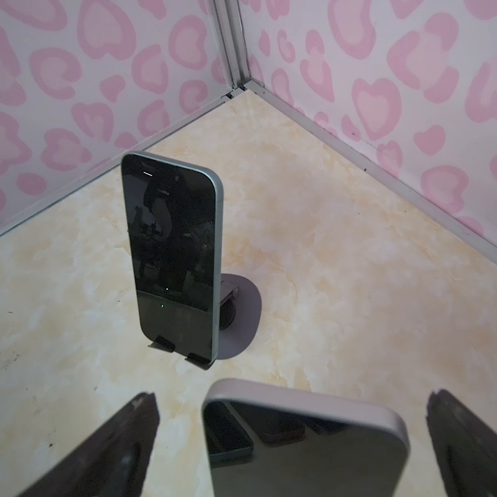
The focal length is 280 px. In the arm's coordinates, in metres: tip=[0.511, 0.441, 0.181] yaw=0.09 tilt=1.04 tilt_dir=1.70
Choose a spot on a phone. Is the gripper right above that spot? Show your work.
Phone: pixel (308, 447)
Spot straight below the gripper: (291, 408)
Gap right in the picture ≈ 0.005 m
Gap up in the picture ≈ -0.010 m
Picture right, in the arm's axes = (cos(yaw), sin(yaw)) = (cos(0.09), sin(0.09)) = (0.996, 0.090)
Picture up, in the arm's axes = (-sin(yaw), cos(yaw)) = (-0.090, 0.996)
Move = gap right × picture right + gap up × picture up = 0.005 × (0.996, 0.090) + (-0.010) × (-0.090, 0.996) = (0.006, -0.010) m
Goal = tip + move = (0.511, 0.441) + (0.006, -0.010) = (0.517, 0.431) m
Distance to move = √(0.006² + (-0.010)²) = 0.012 m
Lined up (within 0.02 m)? 0.012 < 0.02, so yes
